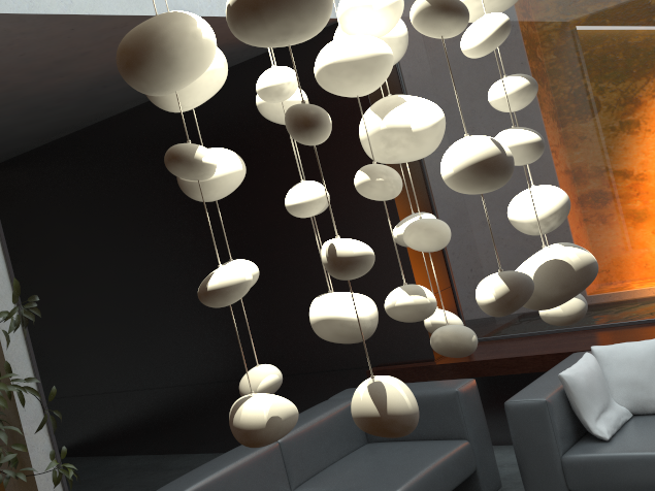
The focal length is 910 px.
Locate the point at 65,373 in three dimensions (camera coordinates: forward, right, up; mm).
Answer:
(8747, -2545, -1251)

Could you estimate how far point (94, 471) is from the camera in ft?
26.5

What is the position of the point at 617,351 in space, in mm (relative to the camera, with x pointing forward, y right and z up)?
(4837, 1476, -539)

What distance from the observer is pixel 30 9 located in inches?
162

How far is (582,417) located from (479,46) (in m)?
3.48

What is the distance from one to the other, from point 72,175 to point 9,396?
4859 millimetres

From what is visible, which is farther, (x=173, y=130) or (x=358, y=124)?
(x=173, y=130)

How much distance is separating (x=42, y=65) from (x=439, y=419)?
9.96ft

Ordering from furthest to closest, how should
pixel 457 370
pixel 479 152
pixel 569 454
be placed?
pixel 457 370 > pixel 569 454 > pixel 479 152

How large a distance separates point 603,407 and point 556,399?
26 cm

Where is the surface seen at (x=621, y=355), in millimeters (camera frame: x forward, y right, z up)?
(4814, 1489, -558)

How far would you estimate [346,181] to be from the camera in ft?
21.2

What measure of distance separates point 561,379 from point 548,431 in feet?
0.87

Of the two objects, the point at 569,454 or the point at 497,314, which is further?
the point at 569,454

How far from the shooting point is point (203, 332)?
24.7 feet

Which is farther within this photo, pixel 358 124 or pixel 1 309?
pixel 358 124

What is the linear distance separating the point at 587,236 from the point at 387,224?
1.29m

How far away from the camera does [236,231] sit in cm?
713

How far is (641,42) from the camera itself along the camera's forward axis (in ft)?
18.5

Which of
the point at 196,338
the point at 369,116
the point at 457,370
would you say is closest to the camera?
the point at 369,116

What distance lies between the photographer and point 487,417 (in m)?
6.15

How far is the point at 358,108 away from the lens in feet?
20.6

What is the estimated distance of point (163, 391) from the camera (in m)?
7.97
